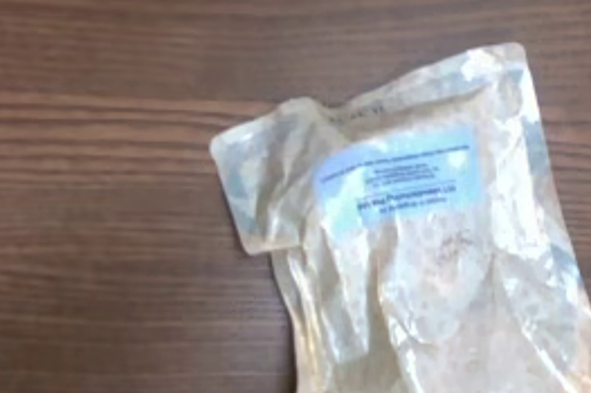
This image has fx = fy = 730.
The real-world width of the label is close to 3.2 cm.
From one end to the other, the label is roughly 7.3 cm.
